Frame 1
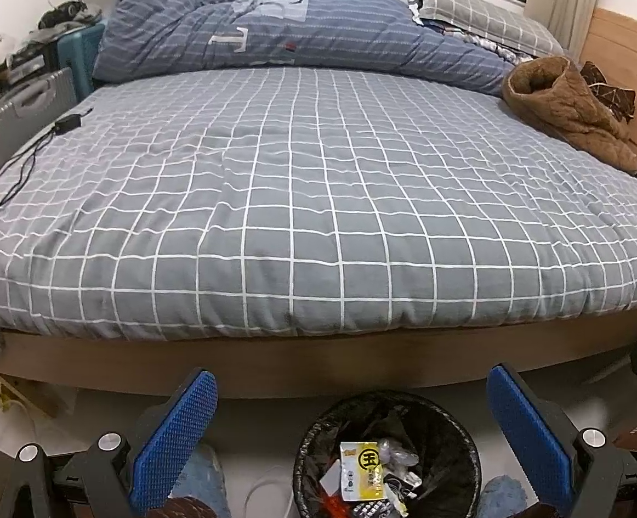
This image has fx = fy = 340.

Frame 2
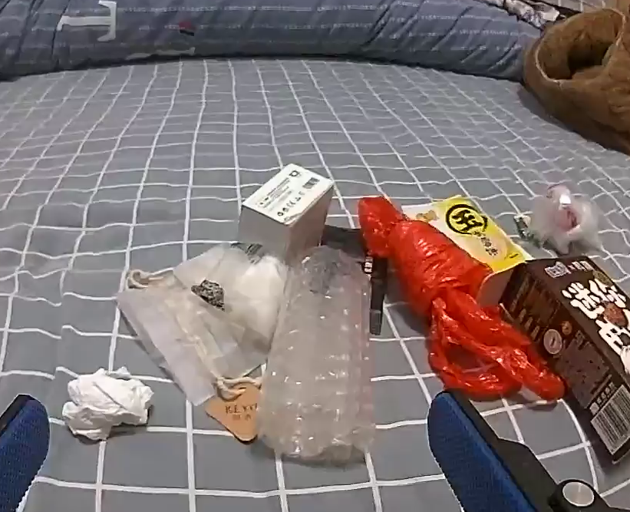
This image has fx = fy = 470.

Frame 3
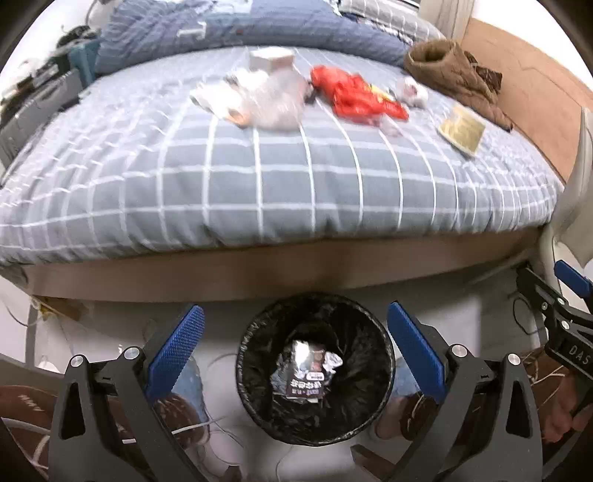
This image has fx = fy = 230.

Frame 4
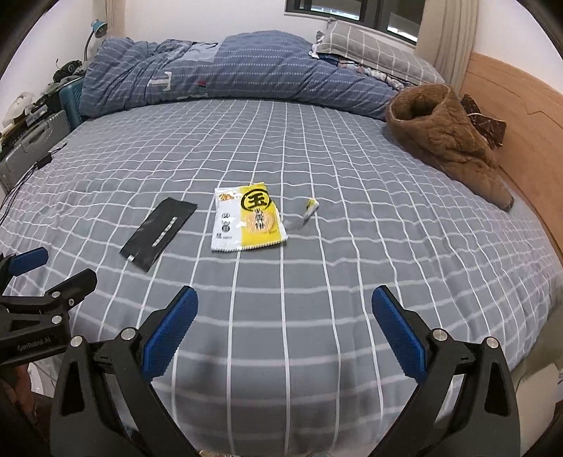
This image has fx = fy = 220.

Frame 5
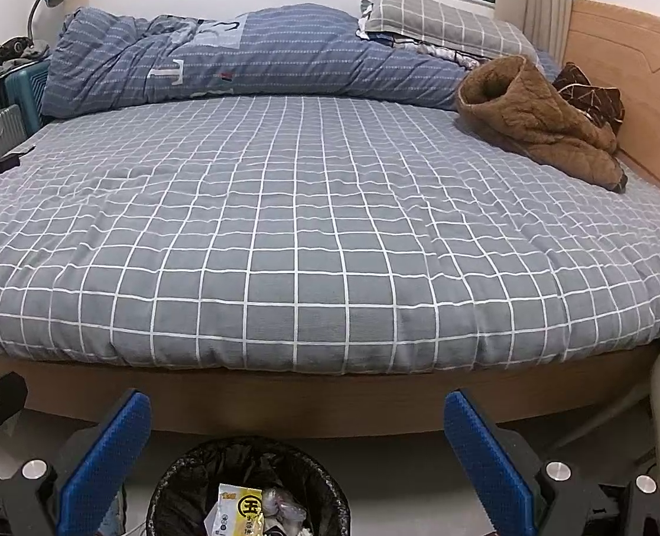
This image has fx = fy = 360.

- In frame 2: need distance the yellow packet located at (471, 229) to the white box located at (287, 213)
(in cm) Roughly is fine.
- Around 20 centimetres.
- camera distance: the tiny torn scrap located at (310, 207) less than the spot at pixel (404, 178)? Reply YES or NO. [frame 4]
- YES
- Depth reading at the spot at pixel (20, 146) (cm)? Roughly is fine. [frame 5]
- It's about 79 centimetres away.
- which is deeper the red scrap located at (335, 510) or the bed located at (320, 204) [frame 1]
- It's the red scrap.
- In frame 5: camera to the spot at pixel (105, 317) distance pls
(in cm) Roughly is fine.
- The depth is 33 centimetres.
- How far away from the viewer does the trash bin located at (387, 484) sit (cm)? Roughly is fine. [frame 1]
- About 49 centimetres.
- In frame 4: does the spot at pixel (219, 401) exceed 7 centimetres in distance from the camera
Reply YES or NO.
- YES
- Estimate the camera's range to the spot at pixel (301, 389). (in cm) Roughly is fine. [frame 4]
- About 15 centimetres.
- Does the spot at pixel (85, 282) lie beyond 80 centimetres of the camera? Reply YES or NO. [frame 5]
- NO
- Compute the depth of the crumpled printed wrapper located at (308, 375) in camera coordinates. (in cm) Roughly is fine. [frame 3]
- Depth: 51 centimetres.
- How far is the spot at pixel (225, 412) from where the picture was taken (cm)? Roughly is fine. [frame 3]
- Depth: 47 centimetres.
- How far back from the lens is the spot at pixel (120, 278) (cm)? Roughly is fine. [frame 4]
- Somewhere near 20 centimetres.
